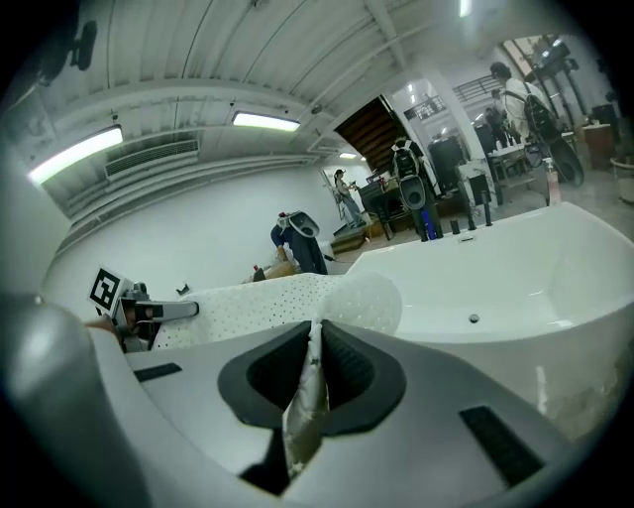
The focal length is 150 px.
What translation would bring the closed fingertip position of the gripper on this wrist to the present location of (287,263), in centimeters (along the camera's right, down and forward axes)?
(-44.3, 15.7, 200.2)

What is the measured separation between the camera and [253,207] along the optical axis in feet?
8.98

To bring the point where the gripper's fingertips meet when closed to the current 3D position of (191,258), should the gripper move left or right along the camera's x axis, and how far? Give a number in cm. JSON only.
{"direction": "left", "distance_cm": 189.1}

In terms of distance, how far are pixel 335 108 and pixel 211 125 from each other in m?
2.43

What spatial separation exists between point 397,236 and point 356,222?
4.461ft

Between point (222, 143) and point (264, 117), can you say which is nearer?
point (264, 117)

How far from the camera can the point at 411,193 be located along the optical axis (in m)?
1.83

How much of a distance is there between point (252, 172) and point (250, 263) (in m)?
1.94

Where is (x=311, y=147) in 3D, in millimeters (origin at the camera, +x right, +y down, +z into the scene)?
(-191, -2441, 3240)

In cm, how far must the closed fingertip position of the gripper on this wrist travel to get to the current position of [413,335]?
44.0

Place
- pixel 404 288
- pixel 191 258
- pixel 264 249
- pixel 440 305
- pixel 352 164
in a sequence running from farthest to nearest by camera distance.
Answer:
pixel 352 164
pixel 264 249
pixel 191 258
pixel 404 288
pixel 440 305

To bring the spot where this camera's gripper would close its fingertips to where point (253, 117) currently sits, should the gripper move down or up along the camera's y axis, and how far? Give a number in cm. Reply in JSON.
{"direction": "up", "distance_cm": 169.5}

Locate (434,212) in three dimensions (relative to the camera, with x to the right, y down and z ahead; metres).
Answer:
(1.676, -0.522, 1.861)

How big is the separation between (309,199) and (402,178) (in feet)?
8.31

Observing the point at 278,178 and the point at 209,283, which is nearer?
the point at 209,283

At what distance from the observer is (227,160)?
2069mm

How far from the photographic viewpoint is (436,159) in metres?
2.15

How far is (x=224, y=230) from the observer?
7.481 ft

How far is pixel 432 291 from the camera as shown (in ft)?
1.65

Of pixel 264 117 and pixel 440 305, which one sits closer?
pixel 440 305

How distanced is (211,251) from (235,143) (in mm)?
1915

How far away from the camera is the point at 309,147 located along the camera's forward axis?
3363 mm

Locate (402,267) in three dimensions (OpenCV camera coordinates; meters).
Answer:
(0.455, 0.103, 0.761)

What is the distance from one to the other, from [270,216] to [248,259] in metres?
1.01

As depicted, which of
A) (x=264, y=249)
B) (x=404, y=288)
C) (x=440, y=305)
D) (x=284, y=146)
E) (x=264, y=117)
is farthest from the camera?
(x=284, y=146)

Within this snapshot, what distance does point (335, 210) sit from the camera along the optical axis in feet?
15.01

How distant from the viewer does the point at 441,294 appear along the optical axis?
46.2cm
